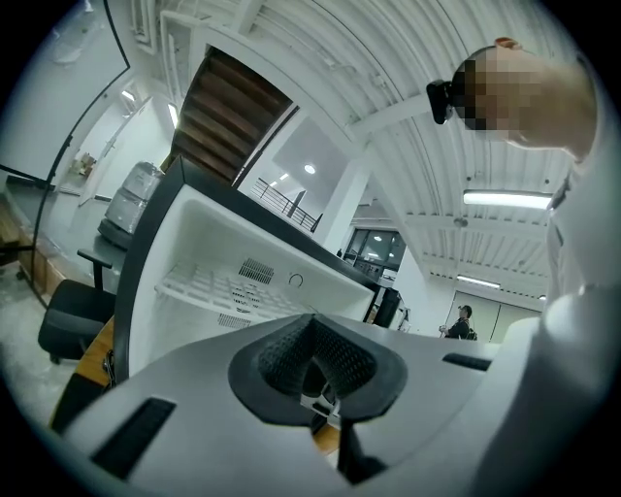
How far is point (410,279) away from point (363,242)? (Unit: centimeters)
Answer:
240.5cm
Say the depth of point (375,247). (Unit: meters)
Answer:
5.351m
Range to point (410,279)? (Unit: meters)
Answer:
5.001m
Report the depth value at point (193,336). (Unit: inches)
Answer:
10.7in
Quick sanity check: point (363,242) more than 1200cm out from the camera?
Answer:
nope
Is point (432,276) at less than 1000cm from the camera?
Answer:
yep
